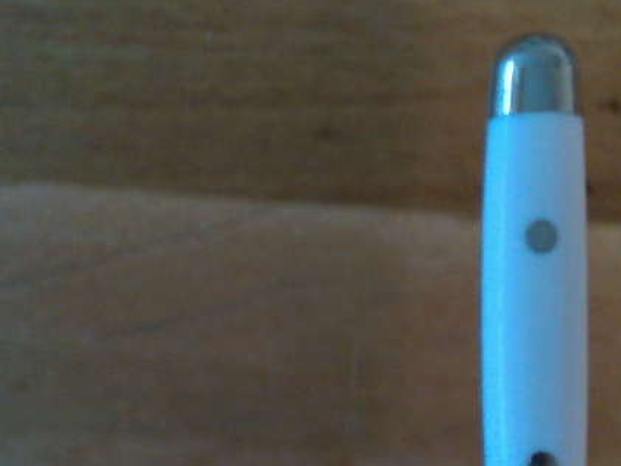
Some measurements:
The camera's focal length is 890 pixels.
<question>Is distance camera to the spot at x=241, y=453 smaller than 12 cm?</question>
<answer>no</answer>
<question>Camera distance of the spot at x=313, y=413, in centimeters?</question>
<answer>I'd estimate 17.2 cm.</answer>
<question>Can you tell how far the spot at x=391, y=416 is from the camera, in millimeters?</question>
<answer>Its depth is about 171 mm.</answer>
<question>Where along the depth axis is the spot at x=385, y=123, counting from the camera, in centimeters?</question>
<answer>Estimated at 17.6 cm.</answer>
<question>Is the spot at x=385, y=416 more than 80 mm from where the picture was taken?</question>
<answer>yes</answer>
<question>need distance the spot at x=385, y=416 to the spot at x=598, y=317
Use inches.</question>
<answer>Straight line: 1.8 in.</answer>
